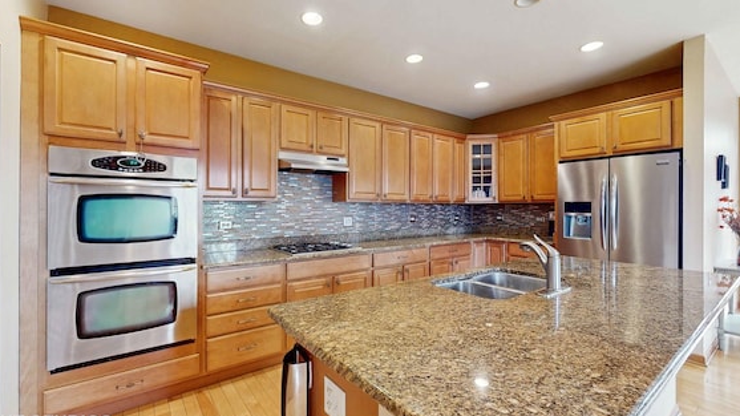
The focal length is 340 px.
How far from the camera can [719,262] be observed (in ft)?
10.6

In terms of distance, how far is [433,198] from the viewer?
14.2ft

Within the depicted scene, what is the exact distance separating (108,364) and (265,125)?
2.04 m

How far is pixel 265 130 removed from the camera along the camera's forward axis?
9.58 feet

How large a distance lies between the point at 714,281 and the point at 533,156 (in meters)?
2.67

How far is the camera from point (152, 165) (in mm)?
2040

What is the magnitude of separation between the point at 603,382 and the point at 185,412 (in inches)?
90.8

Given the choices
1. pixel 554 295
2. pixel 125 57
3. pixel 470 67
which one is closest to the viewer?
pixel 554 295

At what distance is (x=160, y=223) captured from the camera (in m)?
2.08

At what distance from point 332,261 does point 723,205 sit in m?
3.84

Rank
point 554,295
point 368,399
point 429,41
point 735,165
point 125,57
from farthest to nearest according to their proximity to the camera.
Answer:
point 735,165 > point 429,41 > point 125,57 > point 554,295 > point 368,399

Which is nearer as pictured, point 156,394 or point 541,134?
point 156,394

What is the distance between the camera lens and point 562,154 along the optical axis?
377 centimetres

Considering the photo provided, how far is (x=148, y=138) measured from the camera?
6.76 ft

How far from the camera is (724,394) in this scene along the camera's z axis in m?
2.47

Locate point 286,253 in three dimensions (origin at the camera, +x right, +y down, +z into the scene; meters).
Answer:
(-0.73, 0.39, 2.87)

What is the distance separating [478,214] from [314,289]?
3.18 m

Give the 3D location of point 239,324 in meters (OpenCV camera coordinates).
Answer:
(-0.97, 0.87, 2.45)

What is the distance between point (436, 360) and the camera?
85 cm

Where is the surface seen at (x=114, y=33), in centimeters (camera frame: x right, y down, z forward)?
(-192, -131, 242)

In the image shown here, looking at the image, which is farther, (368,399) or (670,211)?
(670,211)

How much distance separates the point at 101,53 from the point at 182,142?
652 millimetres

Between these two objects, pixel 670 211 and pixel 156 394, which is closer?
pixel 156 394
